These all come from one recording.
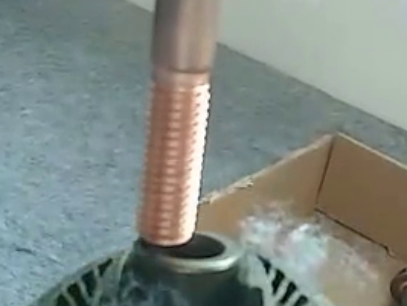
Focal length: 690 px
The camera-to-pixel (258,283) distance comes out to 4.4 inches.
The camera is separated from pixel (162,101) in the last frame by 4.3 inches.
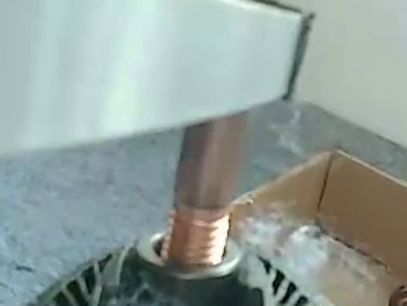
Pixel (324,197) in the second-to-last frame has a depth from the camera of 15.4 inches.
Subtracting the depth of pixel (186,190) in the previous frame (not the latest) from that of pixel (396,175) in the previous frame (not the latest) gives 9.6 inches.
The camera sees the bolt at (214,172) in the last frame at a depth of 4.2 inches.
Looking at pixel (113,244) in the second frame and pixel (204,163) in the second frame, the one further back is pixel (113,244) in the second frame.
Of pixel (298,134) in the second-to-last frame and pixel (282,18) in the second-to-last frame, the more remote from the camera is pixel (282,18) in the second-to-last frame.
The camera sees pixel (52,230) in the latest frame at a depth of 14.5 inches.
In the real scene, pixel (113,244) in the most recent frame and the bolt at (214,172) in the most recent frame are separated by 10.4 inches, point to point.
